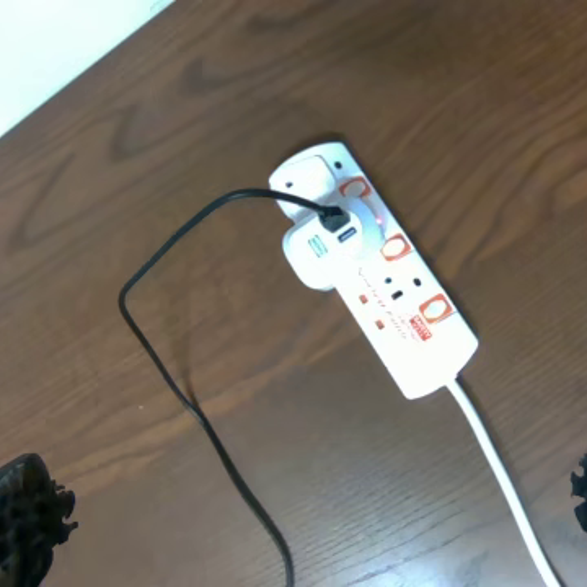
The white adapter block at <366, 263> sits 297 mm from the gripper's fingertips.
